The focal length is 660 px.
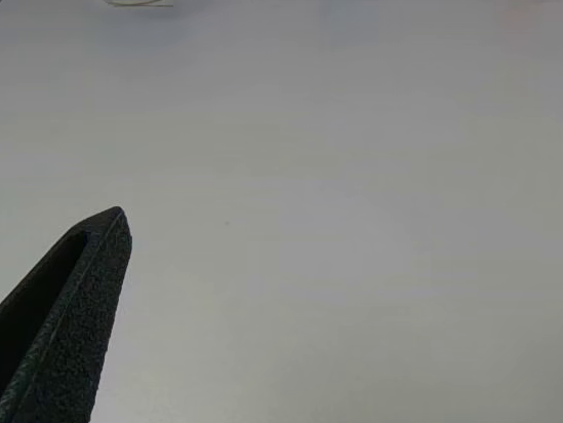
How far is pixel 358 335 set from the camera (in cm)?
26.9

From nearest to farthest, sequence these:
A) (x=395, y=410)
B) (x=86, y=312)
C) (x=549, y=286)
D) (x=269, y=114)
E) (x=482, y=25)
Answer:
1. (x=86, y=312)
2. (x=395, y=410)
3. (x=549, y=286)
4. (x=269, y=114)
5. (x=482, y=25)

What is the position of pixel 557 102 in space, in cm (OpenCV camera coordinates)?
(16.8, -6.6, 39.1)

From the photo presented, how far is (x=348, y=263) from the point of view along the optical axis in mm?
301

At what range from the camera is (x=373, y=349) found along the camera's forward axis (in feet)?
0.862

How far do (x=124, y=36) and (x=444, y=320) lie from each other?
1.118ft

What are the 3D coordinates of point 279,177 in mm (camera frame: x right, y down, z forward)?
(0, -18, 355)

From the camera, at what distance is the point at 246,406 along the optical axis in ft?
0.814

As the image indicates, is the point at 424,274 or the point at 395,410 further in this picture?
the point at 424,274

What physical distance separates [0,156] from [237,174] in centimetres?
14.0

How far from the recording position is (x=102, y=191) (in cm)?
35.8

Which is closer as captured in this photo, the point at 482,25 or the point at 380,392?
the point at 380,392

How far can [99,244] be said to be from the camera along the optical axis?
0.355 ft

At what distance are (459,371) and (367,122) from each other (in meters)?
0.181

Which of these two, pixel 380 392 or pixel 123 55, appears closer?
pixel 380 392

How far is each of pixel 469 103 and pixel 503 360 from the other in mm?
193

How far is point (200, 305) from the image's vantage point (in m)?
0.289

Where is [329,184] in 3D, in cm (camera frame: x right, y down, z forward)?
(2.6, -1.4, 34.7)

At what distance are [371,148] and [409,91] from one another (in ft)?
0.211

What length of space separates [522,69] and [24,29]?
366mm

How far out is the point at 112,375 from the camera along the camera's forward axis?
26.5cm

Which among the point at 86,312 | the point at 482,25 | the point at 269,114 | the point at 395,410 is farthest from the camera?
the point at 482,25

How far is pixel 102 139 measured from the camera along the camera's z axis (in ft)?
1.303
